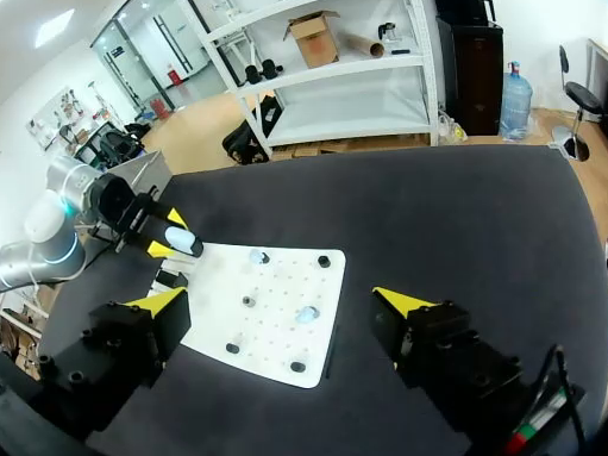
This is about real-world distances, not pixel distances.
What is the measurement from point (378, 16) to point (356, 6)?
0.15 metres

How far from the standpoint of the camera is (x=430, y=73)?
0.97 meters

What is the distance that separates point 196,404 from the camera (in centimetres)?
22.9

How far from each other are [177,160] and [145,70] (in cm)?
258.6

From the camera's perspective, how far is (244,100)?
1440 millimetres

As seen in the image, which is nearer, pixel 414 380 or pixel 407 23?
pixel 414 380

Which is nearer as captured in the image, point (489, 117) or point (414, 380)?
point (414, 380)

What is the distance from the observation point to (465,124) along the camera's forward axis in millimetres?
1233

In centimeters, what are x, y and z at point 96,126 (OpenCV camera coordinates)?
(-358.9, -168.0, 300.1)

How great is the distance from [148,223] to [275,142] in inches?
53.19

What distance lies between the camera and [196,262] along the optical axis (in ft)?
1.17

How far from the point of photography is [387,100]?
59.56 inches

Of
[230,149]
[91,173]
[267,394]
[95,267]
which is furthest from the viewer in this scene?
[230,149]

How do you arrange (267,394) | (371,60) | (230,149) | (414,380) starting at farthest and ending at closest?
(230,149) → (371,60) → (267,394) → (414,380)

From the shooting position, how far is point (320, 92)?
1749mm

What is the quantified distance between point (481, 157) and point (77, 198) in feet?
2.09

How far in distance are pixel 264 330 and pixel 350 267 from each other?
0.12 m

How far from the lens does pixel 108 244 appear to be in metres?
0.49

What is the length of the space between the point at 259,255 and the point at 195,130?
2968mm

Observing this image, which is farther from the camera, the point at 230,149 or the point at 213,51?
the point at 230,149

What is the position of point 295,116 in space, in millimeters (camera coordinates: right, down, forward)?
(-55, -839, 1763)

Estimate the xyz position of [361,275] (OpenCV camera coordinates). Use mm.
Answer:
(64, 54, 274)

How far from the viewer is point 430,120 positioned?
3.971ft
